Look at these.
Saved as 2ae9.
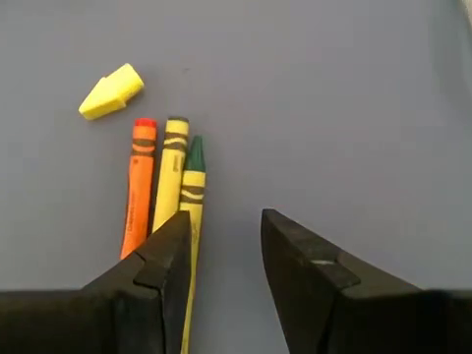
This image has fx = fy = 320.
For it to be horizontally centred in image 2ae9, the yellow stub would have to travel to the right.
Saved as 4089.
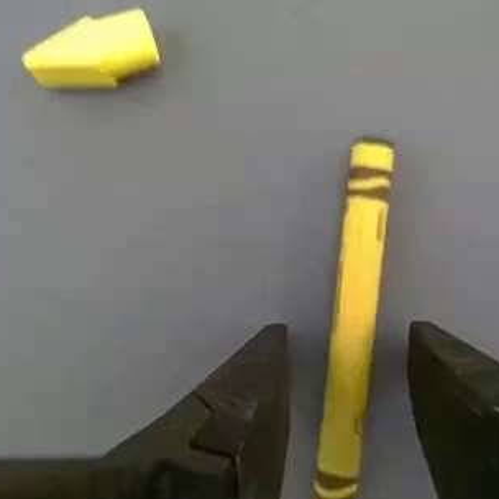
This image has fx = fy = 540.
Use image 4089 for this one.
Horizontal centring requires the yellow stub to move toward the right.
